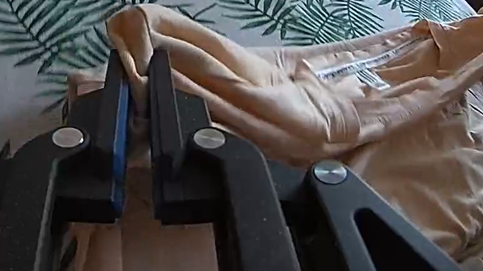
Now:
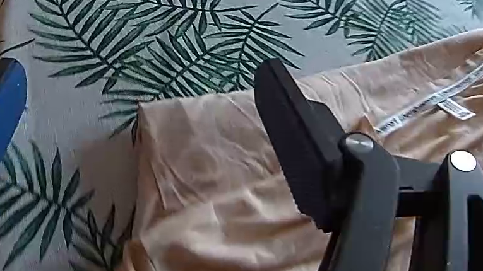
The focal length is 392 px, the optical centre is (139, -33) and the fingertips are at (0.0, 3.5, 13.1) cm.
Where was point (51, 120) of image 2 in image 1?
out of view
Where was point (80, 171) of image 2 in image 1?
[10, 142]
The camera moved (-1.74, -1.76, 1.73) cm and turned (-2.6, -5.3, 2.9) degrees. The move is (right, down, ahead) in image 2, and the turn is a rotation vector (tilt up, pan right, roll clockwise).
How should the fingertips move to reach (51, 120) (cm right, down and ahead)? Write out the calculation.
Match in image 1: out of view, so can't triangulate
Depth ≈ 21.6 cm
Right of the camera ≈ -5.2 cm
Down from the camera ≈ 9.1 cm
Offset = (right, down, depth) − fingertips = (-5.2, 9.1, 21.6) − (0.0, 3.5, 13.1) = (-5.2, 5.6, 8.5) cm
Between the fingers? no
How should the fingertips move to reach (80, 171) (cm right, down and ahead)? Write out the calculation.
Match in image 1: (10, 142)
Lens distortion: significant, but it mostly cancels in the depth
With the camera's turn undone = (10, 142) rotated by (2.6, 5.3, -2.9) degrees = (59, 122)
Disparity in y = 122 − 171 = -49 px
Pixels from centre = 122 − (-33) = 155 px
Depth = (focal length × move down − pixels from centre × move ahead) ÷ disparity = (392 × (-1.76) − 155 × 1.73) ÷ (-49) = (-689.92 − 268.15) ÷ (-49) = -958.07 ÷ (-49) = 19.6 cm
Right of the camera ≈ -3.3 cm
Down from the camera ≈ 11.4 cm
Offset = (right, down, depth) − fingertips = (-3.3, 11.4, 19.6) − (0.0, 3.5, 13.1) = (-3.3, 7.9, 6.5) cm
Between the fingers? no
